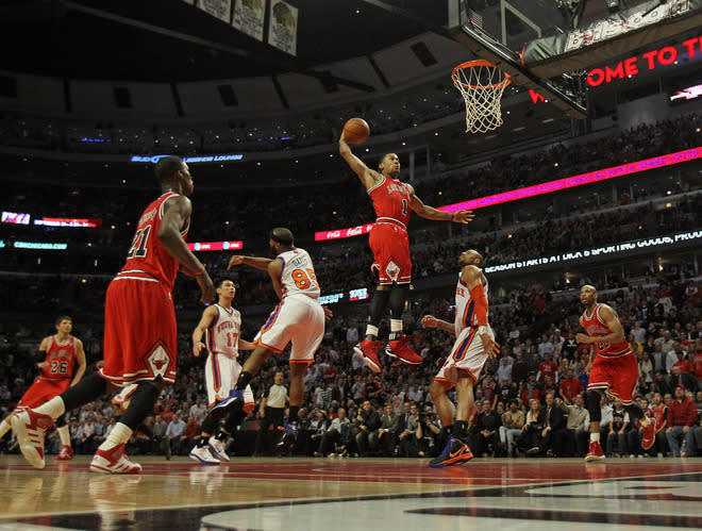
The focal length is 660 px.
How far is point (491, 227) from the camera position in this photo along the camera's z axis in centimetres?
3086

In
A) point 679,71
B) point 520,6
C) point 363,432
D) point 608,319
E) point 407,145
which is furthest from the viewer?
point 407,145

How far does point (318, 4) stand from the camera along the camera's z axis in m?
25.8

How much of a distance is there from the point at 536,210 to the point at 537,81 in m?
22.8

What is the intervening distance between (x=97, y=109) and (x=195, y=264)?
108 feet

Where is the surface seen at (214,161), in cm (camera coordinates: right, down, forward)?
(-707, -539, 3428)

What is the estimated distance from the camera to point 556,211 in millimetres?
29609

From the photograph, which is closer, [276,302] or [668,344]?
[668,344]

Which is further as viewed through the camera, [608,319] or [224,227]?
[224,227]

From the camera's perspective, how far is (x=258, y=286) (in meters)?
34.2

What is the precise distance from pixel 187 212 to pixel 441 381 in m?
3.00

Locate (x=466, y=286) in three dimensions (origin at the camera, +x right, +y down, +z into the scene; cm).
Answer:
(107, 20, 615)

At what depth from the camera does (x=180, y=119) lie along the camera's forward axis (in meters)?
34.3

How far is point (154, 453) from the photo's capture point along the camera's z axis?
16.0 meters

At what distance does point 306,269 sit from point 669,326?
11640 mm

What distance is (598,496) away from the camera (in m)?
2.42

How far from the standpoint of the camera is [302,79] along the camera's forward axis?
31.4 metres

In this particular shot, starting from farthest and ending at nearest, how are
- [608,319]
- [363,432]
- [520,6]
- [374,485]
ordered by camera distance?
1. [363,432]
2. [520,6]
3. [608,319]
4. [374,485]

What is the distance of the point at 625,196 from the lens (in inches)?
1022

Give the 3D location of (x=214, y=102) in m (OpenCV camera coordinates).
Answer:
(-6.89, -8.20, 33.41)

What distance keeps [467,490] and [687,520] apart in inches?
50.9

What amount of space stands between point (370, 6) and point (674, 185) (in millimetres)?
13859

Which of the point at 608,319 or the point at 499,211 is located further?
the point at 499,211
